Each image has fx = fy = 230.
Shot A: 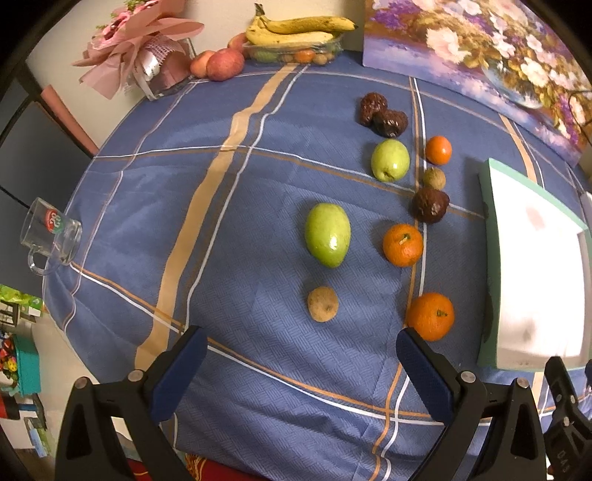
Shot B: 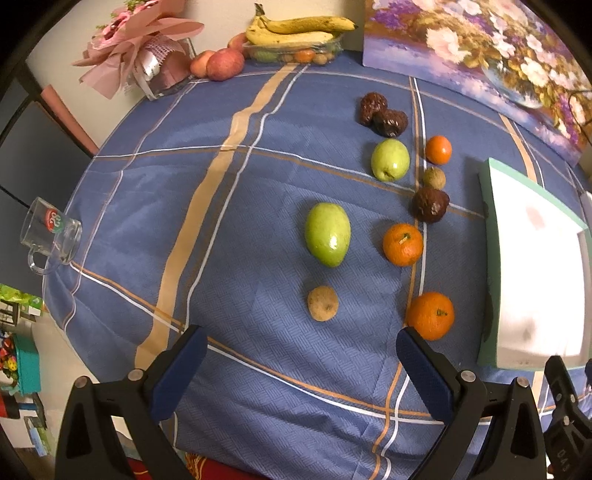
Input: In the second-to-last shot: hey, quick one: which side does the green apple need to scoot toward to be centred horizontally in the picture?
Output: left
